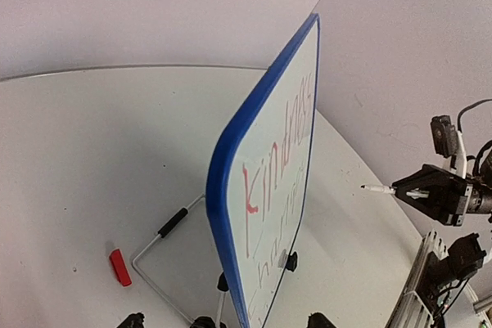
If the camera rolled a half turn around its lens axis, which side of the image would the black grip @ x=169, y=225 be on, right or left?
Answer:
right
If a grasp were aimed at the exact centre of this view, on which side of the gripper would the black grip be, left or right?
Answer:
left
